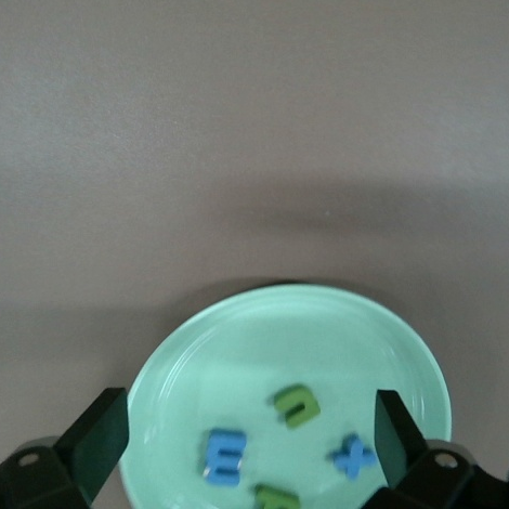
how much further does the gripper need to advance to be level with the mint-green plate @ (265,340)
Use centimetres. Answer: 9.3 cm
